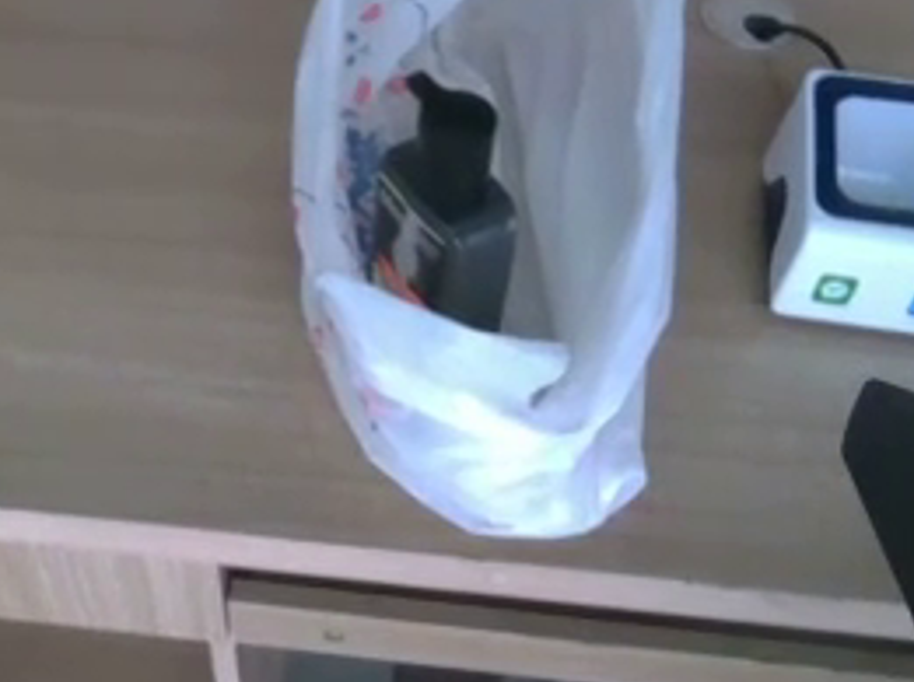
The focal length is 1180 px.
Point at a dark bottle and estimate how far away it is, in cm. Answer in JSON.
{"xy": [446, 208], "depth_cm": 47.6}
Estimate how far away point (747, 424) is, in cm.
54.2
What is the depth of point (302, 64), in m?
0.53
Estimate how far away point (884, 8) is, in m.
0.72
